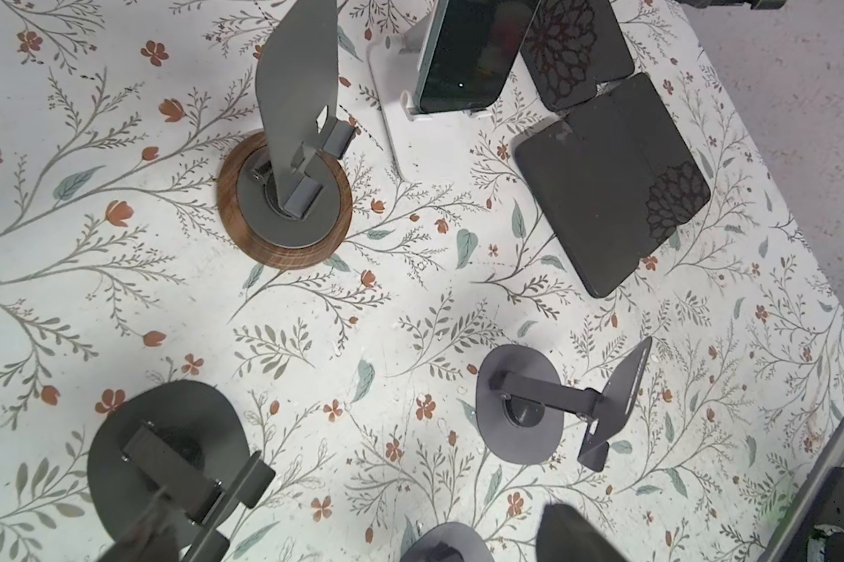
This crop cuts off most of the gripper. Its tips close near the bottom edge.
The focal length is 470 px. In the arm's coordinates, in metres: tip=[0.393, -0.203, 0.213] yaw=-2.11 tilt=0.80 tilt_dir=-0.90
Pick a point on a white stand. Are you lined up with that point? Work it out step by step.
White stand: at (431, 140)
Spot straight below the gripper: (248, 454)
Error right in the image ~ 0.138 m
Error up in the image ~ 0.215 m
Image right, in the arm's axes = (cos(yaw), sin(yaw)) = (cos(-2.11), sin(-2.11)) = (-0.513, -0.858)
Image up, in the arm's axes = (-sin(yaw), cos(yaw)) = (0.858, -0.513)
Move = error right * image right + error up * image up = 0.138 * (-0.513, -0.858) + 0.215 * (0.858, -0.513) = (0.114, -0.229) m
Target = tip + move = (0.393, -0.203) + (0.114, -0.229) = (0.507, -0.432) m
Length of the move = sqrt(0.114**2 + (-0.229)**2) = 0.256 m
Lined up (within 0.02 m)? 0.256 >= 0.02, so no
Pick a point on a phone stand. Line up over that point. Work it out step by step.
Phone stand: at (526, 399)
Spot straight below the gripper: (248, 454)
Error right in the image ~ 0.208 m
Error up in the image ~ 0.024 m
Image right, in the arm's axes = (cos(yaw), sin(yaw)) = (cos(-2.11), sin(-2.11)) = (-0.513, -0.858)
Image up, in the arm's axes = (-sin(yaw), cos(yaw)) = (0.858, -0.513)
Move = error right * image right + error up * image up = 0.208 * (-0.513, -0.858) + 0.024 * (0.858, -0.513) = (-0.086, -0.191) m
Target = tip + move = (0.393, -0.203) + (-0.086, -0.191) = (0.307, -0.394) m
Length of the move = sqrt((-0.086)**2 + (-0.191)**2) = 0.209 m
Lined up to begin with (within 0.02 m)? 0.209 >= 0.02, so no
